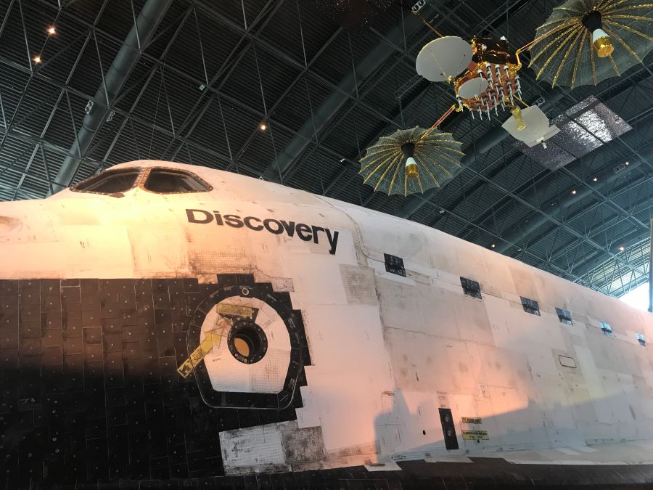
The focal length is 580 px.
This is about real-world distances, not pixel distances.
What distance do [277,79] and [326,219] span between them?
1197cm

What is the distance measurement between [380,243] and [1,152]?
1630cm

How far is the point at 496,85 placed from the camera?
12586 mm

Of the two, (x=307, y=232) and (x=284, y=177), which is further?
(x=284, y=177)

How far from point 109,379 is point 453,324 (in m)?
3.62

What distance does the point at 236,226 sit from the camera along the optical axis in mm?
5102

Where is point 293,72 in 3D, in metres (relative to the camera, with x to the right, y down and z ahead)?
(-0.95, -4.97, 16.73)

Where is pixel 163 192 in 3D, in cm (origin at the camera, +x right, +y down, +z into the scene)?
(-151, -48, 536)

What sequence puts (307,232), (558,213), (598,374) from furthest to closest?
(558,213)
(598,374)
(307,232)

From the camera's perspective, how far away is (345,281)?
5.46 meters

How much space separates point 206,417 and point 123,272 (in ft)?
4.00

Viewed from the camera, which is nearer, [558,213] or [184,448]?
[184,448]

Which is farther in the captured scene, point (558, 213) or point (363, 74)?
point (558, 213)

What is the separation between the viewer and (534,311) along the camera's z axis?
761 cm

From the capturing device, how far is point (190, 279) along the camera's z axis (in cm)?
455

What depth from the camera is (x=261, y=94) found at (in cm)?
1694

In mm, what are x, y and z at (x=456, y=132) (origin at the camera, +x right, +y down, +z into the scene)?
(4455, -3869, 19922)

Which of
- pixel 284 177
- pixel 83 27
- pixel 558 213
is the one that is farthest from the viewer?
pixel 558 213

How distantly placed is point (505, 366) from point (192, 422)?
3839 mm

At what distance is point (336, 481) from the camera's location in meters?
4.09

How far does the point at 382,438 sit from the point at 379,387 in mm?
431

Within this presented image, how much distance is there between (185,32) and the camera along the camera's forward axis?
15.2 metres

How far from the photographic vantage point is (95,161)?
58.9 feet
